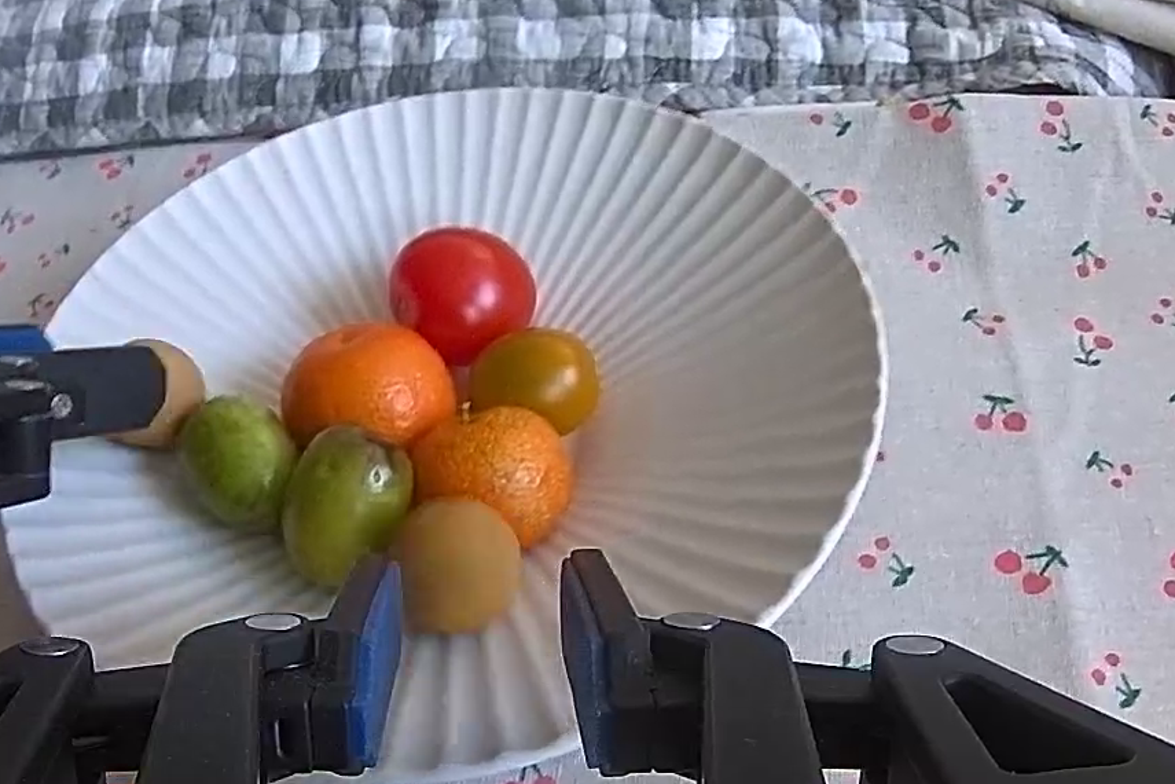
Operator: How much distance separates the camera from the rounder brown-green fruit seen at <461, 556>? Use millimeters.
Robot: 200 mm
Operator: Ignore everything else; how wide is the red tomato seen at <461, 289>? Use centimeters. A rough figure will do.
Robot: 3 cm
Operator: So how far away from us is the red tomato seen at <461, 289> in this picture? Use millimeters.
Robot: 259 mm
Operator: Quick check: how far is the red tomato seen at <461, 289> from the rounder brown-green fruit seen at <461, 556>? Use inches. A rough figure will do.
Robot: 3 in
